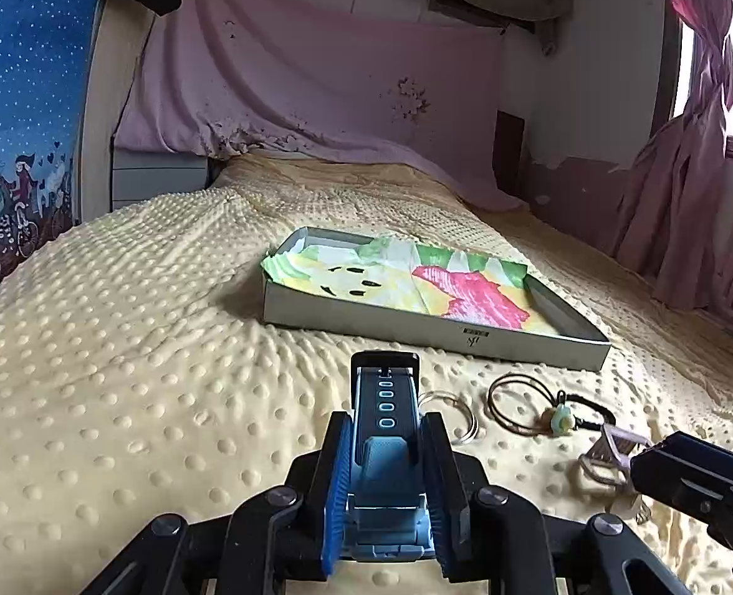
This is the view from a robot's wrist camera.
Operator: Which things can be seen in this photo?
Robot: Bed, dotted bedspread, shallow box, watch, bracelets, hair claw clip, curtain, pink cloth, gripper
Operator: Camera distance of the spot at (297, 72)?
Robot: 148.8 centimetres.
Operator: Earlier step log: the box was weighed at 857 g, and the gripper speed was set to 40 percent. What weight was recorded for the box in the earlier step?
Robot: The box was recorded as weighing 857 g.
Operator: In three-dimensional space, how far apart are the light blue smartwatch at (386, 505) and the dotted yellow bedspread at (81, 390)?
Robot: 19.4 centimetres.
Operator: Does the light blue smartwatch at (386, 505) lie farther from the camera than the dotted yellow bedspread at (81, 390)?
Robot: No.
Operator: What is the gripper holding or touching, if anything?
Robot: A blue watch with a dark strap
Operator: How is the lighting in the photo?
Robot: Soft daylight, with a bright window at the right
